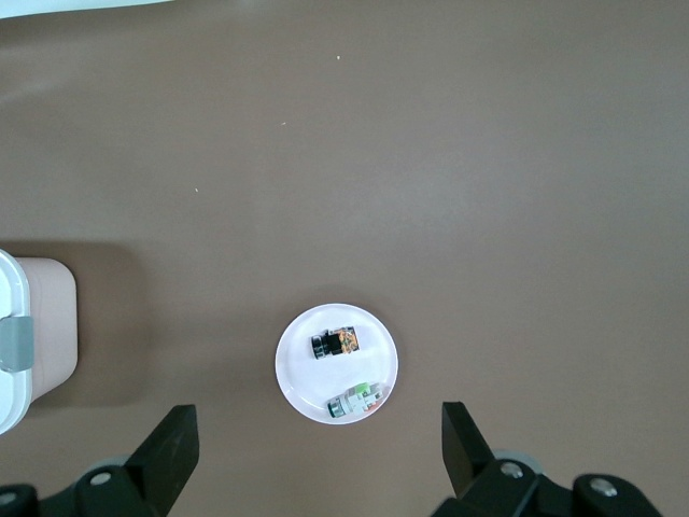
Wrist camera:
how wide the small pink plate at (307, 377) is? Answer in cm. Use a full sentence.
Measured across, the small pink plate at (307, 377) comes to 18.6 cm.
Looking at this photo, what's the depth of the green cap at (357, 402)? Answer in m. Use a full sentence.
From where the picture was taken, the green cap at (357, 402) is about 0.611 m away.
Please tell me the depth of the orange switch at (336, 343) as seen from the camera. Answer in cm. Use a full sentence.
From the viewpoint of this photo, the orange switch at (336, 343) is 61.3 cm away.
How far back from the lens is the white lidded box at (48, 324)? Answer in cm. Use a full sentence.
In this image, the depth of the white lidded box at (48, 324) is roughly 56.6 cm.
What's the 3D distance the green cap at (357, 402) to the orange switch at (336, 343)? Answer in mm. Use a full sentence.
The orange switch at (336, 343) lies at a distance from the green cap at (357, 402) of about 92 mm.
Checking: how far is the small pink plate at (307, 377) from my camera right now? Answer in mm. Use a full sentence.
The z-distance from the camera to the small pink plate at (307, 377) is 641 mm.
